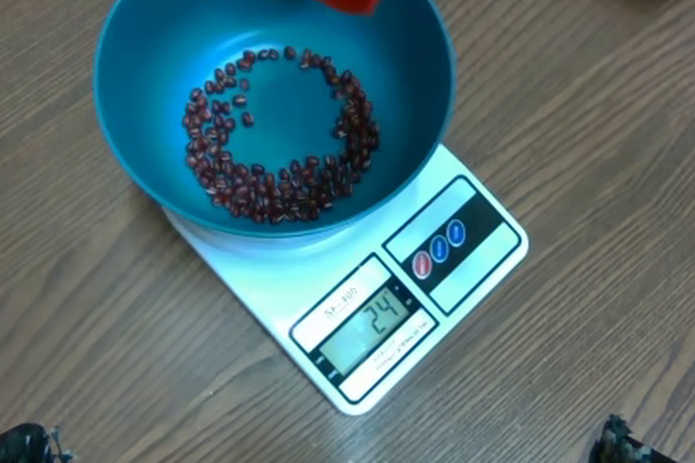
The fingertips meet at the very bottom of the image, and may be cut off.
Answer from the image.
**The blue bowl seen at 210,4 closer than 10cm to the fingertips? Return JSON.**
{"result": false}

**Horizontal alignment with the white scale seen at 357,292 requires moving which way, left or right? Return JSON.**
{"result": "right"}

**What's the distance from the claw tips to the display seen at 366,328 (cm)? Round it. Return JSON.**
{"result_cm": 22}

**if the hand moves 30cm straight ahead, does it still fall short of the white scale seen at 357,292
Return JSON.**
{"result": false}

